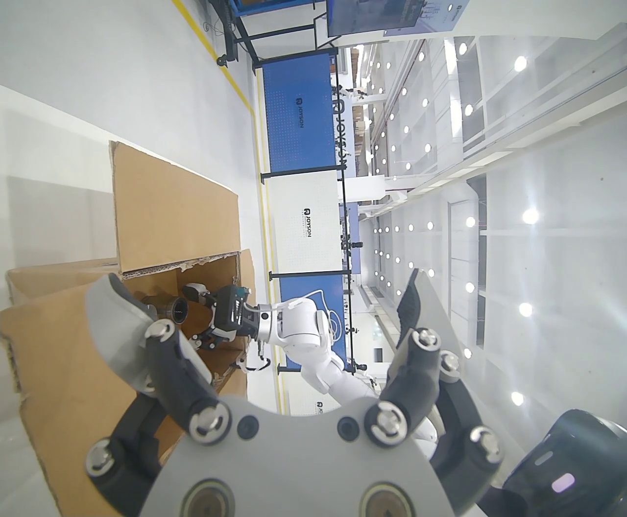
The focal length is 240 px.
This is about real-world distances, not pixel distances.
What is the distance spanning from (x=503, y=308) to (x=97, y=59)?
18.948 feet

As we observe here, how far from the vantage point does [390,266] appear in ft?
23.632

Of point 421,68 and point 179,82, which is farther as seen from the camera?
point 421,68

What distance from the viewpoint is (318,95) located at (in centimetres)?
292.3

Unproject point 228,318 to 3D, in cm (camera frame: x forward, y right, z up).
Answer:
(34.1, -10.4, -8.1)

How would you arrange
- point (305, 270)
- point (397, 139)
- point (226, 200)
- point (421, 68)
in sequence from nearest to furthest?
point (226, 200), point (305, 270), point (421, 68), point (397, 139)

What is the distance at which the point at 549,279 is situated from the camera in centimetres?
325.4

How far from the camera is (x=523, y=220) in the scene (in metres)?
3.588

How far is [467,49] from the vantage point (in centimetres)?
396.0

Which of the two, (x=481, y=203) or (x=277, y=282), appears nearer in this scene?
(x=277, y=282)

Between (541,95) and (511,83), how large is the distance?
0.609 m

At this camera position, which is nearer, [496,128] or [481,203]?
[496,128]

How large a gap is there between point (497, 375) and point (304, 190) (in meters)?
4.886

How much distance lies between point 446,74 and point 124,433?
635.5 centimetres

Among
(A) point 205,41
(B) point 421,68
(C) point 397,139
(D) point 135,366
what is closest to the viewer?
(D) point 135,366

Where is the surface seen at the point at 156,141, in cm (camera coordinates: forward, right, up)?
(131.1, -82.7, 69.7)

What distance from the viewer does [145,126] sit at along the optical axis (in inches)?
48.63

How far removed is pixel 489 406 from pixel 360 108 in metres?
7.818

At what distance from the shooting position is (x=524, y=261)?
3615 millimetres

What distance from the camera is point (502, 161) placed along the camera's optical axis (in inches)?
152.28

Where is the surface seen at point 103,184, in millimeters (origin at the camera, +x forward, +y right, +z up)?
(357, -311, 124)

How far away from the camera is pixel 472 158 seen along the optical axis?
3.896 meters

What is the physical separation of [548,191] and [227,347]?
4806 millimetres
